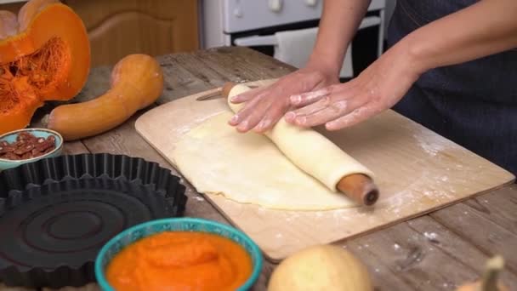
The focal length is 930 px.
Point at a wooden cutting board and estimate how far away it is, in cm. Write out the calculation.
Position in the image: (375, 146)
Opposite edges: (138, 131), (510, 182)
Span in pixels = √((510 − 138)² + (182 − 131)²) = 375 px
Physical span ≈ 53.8 cm
Depth = focal length × physical span ÷ span in pixels = 930 × 53.8 ÷ 375 = 133.4 cm
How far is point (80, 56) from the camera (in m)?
1.564
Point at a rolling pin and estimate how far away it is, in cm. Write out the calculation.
Position in the image: (347, 182)
Opposite edges: (223, 87), (376, 201)
Span in pixels = √((376 − 223)² + (201 − 87)²) = 191 px
Physical span ≈ 24.9 cm
Depth = focal length × physical span ÷ span in pixels = 930 × 24.9 ÷ 191 = 121.2 cm
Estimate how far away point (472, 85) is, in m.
1.556
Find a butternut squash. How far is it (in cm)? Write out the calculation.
Position in the image: (114, 102)
Opposite edges: (59, 133), (161, 68)
Span in pixels = √((161 − 59)² + (133 − 68)²) = 121 px
Physical span ≈ 19.2 cm
Depth = focal length × physical span ÷ span in pixels = 930 × 19.2 ÷ 121 = 147.6 cm
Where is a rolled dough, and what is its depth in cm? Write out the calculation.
Position in the image: (265, 164)
Opposite edges: (175, 147), (371, 174)
Span in pixels = √((371 − 175)² + (174 − 147)²) = 198 px
Physical span ≈ 28.3 cm
Depth = focal length × physical span ÷ span in pixels = 930 × 28.3 ÷ 198 = 132.9 cm
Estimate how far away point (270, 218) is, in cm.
123.1
